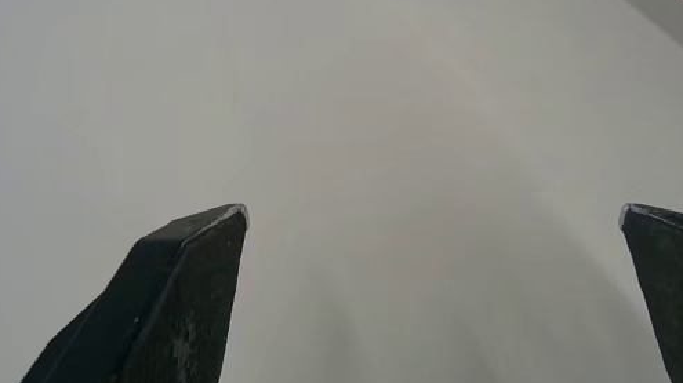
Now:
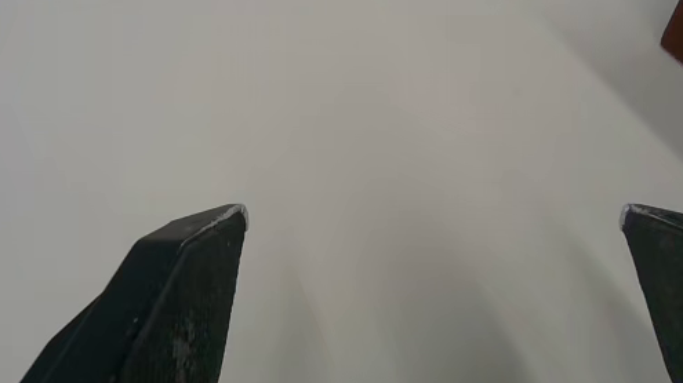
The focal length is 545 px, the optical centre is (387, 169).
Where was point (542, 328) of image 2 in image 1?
[582, 204]
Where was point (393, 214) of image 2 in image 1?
[450, 126]
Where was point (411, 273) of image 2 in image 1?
[471, 171]
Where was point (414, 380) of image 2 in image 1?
[484, 249]
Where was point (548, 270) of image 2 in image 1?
[582, 160]
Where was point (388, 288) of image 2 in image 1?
[454, 184]
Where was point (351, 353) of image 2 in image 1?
[431, 233]
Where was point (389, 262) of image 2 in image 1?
[452, 164]
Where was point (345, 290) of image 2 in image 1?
[419, 187]
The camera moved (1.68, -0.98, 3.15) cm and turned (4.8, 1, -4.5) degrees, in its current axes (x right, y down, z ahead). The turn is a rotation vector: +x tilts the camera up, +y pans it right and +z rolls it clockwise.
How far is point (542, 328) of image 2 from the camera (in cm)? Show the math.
Match in image 1: (582, 204)
Lens distortion: small
With the camera's turn undone = (582, 204) rotated by (-4.8, -1, 4.5) degrees = (568, 265)
Parallax in y = 265 - 328 = -63 px
Pixels from centre = 265 - 169 = 96 px
Depth = (focal length * move down - pixels from centre * move ahead) / parallax = (545 * (-0.98) - 96 * 3.15) / (-63) = (-534.1 - 302.4) / (-63) = -836.5 / (-63) = 13.3 cm
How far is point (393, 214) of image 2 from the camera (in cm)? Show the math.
Match in image 1: (450, 126)
Lens distortion: small
With the camera's turn undone = (450, 126) rotated by (-4.8, -1, 4.5) degrees = (442, 176)
Parallax in x = 442 - 393 = 49 px
Pixels from centre = 442 - 387 = 55 px
Depth = (focal length * move right - pixels from centre * move ahead) / parallax = (545 * 1.68 - 55 * 3.15) / 49 = (915.6 - 173.25) / 49 = 742.35 / 49 = 15.2 cm
